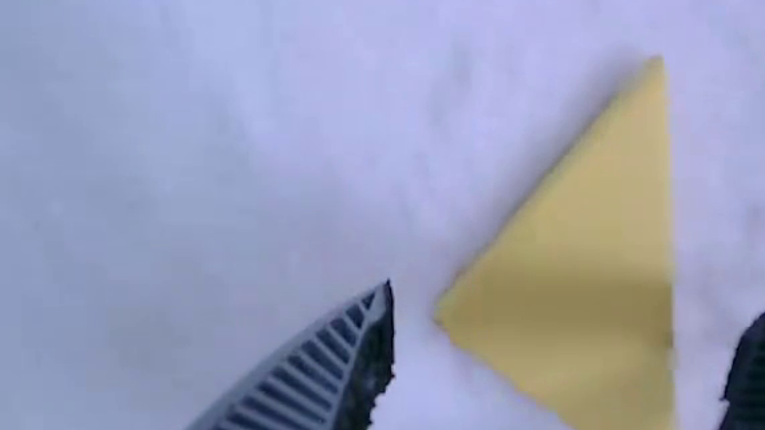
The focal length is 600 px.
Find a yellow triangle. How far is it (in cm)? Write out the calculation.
Position in the image: (564, 306)
Edges: (461, 275), (671, 273)
Size in pixels = sqrt((671 - 461)**2 + (275 - 273)**2) = 210 px
Real size ~ 4.5 cm
Depth = focal length * real size / size in pixels = 600 * 4.5 / 210 = 12.9 cm
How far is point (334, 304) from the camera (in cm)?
13.7
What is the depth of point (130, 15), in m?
0.122
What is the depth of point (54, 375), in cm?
14.5
